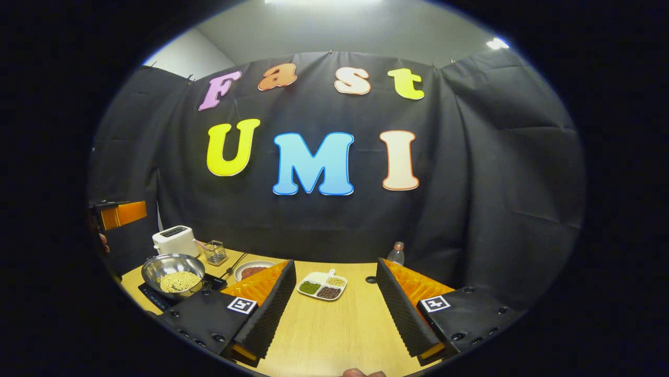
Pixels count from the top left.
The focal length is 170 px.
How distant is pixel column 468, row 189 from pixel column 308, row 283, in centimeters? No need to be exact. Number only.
82
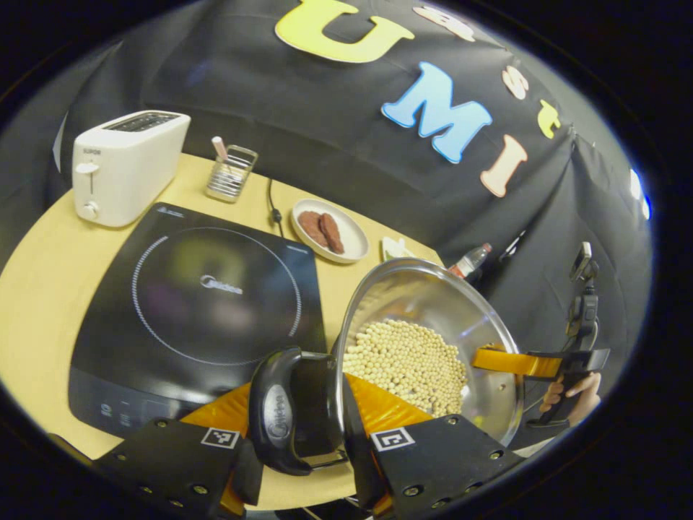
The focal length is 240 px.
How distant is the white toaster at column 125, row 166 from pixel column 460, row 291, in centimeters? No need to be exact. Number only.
48
